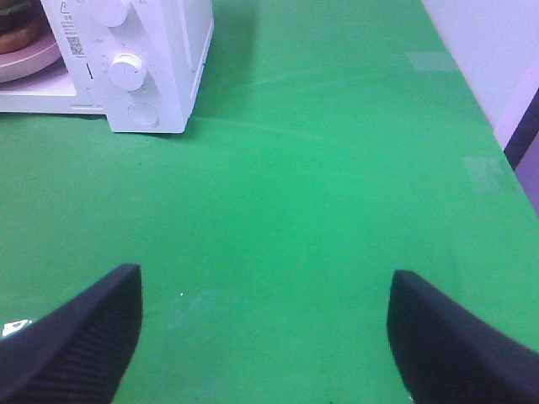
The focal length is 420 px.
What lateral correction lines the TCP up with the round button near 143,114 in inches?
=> Left 5.8 inches.
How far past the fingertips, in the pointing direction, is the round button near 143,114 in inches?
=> ~16.4 inches.
